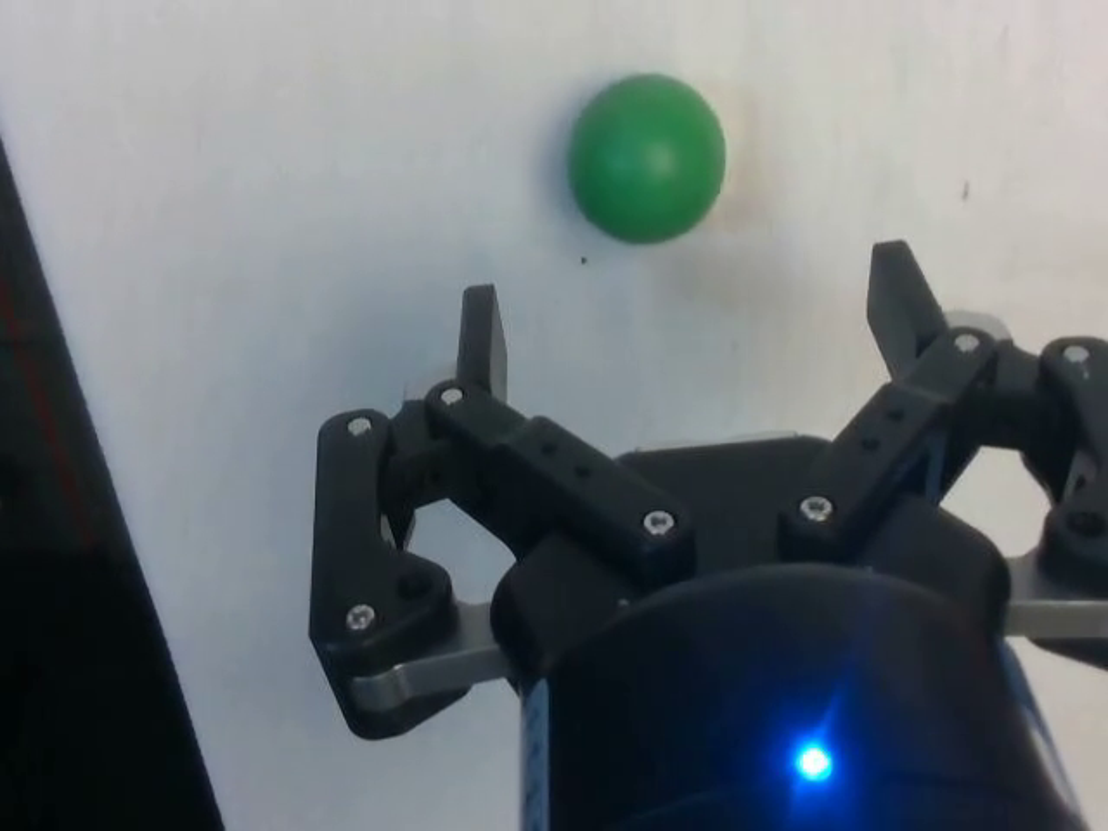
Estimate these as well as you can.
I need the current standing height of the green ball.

Roughly 4.4 cm.

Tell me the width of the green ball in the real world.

Roughly 4.1 cm.

